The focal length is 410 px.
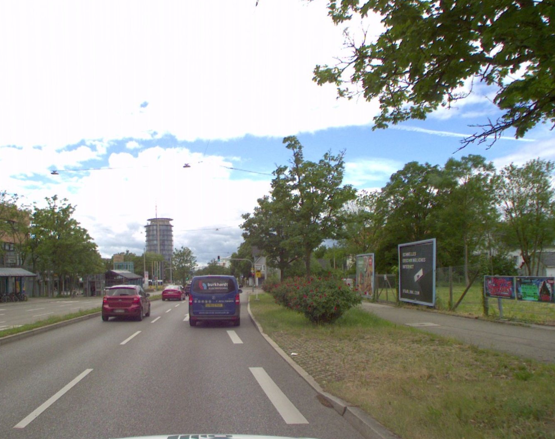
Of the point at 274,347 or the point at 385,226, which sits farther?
the point at 385,226

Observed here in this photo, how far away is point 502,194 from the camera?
56.5 m

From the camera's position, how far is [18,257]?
190 ft

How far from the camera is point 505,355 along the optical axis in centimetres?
789

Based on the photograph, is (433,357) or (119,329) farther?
(119,329)

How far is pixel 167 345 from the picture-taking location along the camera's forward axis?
31.1ft

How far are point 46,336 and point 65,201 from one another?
47.9 meters

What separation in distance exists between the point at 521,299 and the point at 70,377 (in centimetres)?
1275

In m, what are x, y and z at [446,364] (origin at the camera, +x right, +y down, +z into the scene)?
(2.68, 2.38, 7.08)

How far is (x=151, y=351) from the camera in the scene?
855 cm

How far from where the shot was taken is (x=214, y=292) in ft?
44.6

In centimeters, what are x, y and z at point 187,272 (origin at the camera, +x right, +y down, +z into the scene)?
(-1432, 816, 6209)

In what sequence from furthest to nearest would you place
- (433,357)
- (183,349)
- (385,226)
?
(385,226), (183,349), (433,357)

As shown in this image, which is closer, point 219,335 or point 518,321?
point 219,335

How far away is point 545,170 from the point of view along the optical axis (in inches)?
1982

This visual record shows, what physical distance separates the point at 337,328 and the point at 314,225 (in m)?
4.38

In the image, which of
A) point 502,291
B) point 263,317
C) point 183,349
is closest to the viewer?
point 183,349

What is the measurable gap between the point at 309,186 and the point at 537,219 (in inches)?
1727

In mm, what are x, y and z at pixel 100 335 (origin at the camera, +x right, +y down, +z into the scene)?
(-5291, 3391, 11055)

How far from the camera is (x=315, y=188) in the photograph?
591 inches

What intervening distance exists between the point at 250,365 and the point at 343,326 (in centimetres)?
556

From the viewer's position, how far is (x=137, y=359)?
7.70 meters

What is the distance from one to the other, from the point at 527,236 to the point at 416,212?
12308 mm
